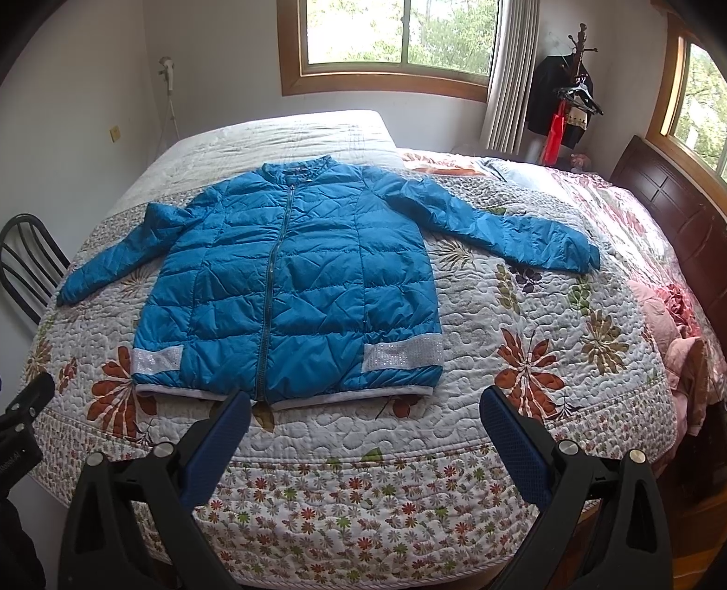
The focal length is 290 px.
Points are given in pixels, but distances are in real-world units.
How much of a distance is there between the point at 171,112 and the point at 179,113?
0.078 m

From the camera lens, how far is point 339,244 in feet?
1.387

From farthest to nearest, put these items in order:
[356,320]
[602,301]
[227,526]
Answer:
[602,301]
[356,320]
[227,526]

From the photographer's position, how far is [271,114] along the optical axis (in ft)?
5.305

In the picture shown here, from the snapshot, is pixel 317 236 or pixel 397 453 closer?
pixel 397 453

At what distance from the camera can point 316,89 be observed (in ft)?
5.051

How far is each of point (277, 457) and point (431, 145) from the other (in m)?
2.200

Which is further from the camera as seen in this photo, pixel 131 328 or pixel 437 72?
pixel 437 72

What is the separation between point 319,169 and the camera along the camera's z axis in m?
0.618

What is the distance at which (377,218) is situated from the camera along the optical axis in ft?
1.590

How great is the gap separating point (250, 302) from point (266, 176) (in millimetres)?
389

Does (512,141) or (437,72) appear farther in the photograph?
(512,141)

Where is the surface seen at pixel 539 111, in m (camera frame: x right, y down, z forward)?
(1.322, -1.411, 1.515)

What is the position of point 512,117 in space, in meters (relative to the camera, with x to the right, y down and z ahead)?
(1.076, -1.304, 1.571)

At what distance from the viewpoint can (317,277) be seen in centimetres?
38.1

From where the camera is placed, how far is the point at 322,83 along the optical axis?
1511 millimetres

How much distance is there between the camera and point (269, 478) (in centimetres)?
24.2

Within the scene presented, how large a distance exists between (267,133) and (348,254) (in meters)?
0.828

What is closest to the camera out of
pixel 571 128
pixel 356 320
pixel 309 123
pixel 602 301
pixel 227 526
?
pixel 227 526

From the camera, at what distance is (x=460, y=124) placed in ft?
5.843

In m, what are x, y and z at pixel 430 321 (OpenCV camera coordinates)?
(0.081, 0.032, 0.341)

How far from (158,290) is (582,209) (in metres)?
1.855

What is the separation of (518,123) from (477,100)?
1.139ft
